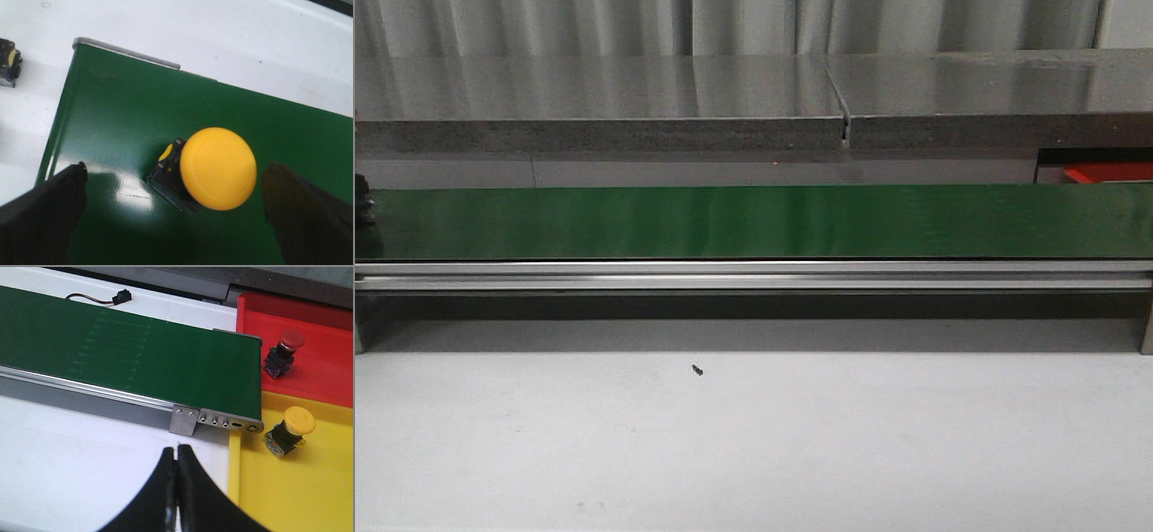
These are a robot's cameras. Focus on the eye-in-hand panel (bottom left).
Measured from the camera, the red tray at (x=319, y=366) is 494 millimeters away.
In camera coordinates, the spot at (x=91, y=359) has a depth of 361 millimeters.
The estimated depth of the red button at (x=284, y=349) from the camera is 424 millimeters.
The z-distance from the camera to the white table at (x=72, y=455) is 354 millimeters.
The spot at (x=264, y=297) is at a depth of 547 millimeters.
